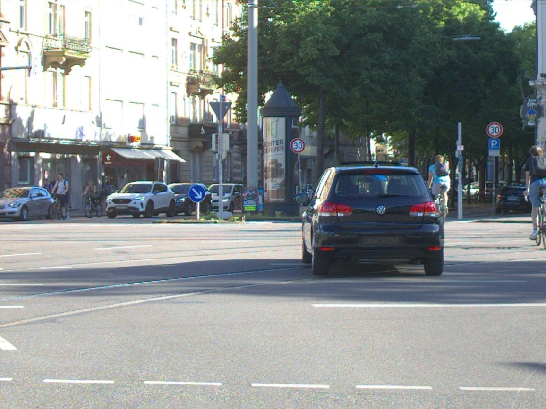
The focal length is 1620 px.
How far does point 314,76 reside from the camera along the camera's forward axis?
231 feet

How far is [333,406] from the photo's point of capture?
10.2m

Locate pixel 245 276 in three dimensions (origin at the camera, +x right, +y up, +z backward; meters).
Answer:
(-0.36, -0.94, -21.28)

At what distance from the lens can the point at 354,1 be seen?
68.2 metres

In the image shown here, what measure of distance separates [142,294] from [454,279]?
458 centimetres

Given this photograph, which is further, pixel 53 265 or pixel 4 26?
pixel 4 26

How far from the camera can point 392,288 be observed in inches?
761

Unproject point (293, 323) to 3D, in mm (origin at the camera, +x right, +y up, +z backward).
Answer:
(189, -1113, -15177)

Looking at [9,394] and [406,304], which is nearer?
[9,394]

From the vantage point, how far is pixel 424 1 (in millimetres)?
69121

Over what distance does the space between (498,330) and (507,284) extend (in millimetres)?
5372

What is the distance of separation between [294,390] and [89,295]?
7.70 metres

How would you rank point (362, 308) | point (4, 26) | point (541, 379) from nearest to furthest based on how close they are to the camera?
point (541, 379) → point (362, 308) → point (4, 26)

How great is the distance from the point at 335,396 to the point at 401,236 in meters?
9.75

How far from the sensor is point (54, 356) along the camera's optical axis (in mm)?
12361

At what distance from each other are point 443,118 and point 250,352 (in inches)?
2643

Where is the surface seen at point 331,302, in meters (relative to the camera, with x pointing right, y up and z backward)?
(0.63, -1.04, -17.33)

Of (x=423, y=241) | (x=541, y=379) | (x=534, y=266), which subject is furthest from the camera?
(x=534, y=266)

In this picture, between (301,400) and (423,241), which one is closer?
(301,400)

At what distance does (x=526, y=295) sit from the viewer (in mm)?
18673

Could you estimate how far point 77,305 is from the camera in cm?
1667

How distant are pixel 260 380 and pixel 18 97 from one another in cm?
6568

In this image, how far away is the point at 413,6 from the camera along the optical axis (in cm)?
6894
